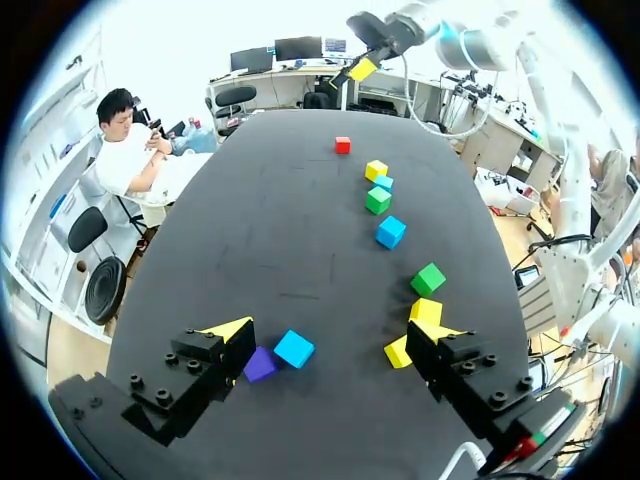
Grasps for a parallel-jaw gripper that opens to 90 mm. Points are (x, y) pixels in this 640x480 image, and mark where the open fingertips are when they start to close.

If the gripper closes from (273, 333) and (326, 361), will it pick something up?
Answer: Yes

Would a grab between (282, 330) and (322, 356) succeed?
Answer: Yes

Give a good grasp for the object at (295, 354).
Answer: [[277, 337], [316, 364]]

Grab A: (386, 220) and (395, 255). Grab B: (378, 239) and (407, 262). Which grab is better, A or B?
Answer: A

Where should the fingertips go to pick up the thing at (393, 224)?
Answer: [[375, 226], [403, 246]]

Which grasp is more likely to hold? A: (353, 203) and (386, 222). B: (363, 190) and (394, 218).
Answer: B

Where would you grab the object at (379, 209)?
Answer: [[360, 196], [393, 214]]

